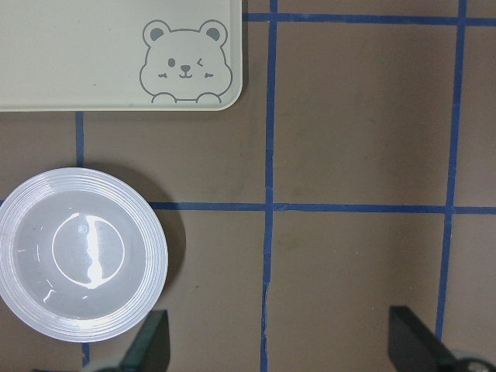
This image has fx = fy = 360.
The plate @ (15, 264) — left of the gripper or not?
yep

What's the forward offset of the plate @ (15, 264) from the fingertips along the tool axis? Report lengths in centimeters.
about 29 centimeters

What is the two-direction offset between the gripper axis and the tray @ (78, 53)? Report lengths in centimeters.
left: 23 centimeters / up: 19 centimeters

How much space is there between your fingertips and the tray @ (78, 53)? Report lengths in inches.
about 17 inches

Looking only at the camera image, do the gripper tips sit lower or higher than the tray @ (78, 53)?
lower

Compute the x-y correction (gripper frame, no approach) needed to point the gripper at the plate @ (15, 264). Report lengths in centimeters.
left: 31 centimeters / down: 7 centimeters

